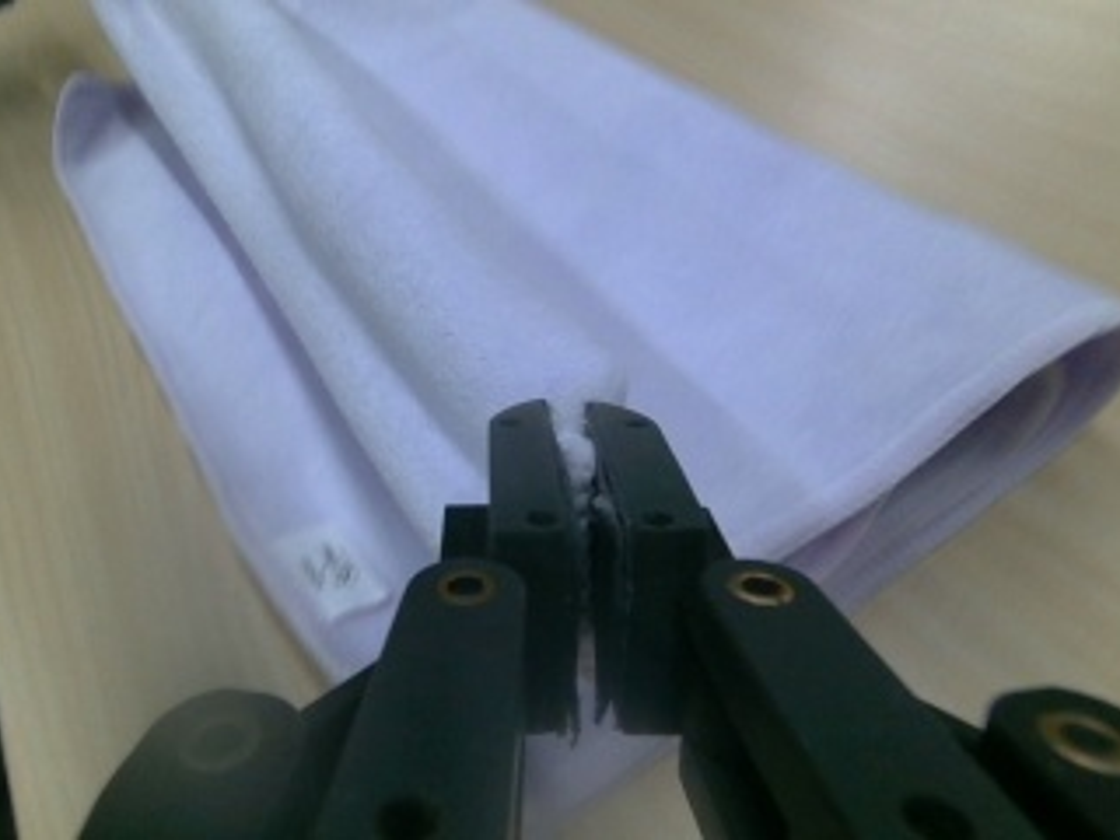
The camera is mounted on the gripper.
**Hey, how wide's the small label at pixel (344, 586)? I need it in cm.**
1.4 centimeters

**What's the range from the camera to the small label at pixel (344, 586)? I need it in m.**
0.183 meters

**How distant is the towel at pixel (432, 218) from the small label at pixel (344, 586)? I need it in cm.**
9.1 centimeters

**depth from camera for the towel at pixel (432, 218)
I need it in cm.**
18.3 centimeters

